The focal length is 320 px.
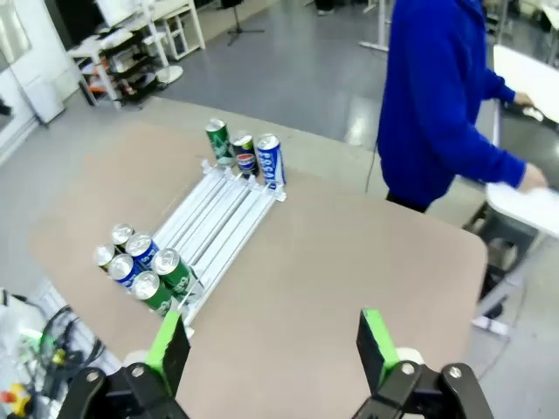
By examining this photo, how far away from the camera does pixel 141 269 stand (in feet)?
1.81

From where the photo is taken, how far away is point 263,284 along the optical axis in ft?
2.04

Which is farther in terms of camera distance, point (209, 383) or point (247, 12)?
point (247, 12)

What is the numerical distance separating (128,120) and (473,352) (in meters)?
3.18

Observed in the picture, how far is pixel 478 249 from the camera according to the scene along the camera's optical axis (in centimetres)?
59.2

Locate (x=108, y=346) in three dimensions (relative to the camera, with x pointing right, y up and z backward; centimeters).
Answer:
(-36.7, -27.6, -57.4)

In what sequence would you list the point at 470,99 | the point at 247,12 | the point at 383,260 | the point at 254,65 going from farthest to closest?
the point at 247,12 → the point at 254,65 → the point at 470,99 → the point at 383,260

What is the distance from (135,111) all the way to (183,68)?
2.659 ft

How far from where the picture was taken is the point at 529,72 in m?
1.01

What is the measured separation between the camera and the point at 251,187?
761 mm

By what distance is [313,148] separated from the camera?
210.1 centimetres

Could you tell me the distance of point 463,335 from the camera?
1.630 ft

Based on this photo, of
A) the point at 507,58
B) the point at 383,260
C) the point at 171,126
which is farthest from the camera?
the point at 171,126

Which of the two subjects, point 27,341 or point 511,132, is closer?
point 27,341

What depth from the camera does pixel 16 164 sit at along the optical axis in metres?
2.70

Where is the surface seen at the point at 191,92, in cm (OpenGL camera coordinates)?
(-84.2, 119.3, -278.9)

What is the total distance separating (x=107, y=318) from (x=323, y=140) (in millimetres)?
1835

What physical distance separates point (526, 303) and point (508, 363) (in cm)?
35.2

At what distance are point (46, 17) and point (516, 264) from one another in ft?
15.87

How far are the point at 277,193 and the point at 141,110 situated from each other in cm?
260.7

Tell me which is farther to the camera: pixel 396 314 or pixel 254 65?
pixel 254 65

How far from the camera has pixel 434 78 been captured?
1.899ft

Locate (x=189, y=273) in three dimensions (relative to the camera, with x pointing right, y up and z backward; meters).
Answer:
(-0.163, -0.101, -0.553)
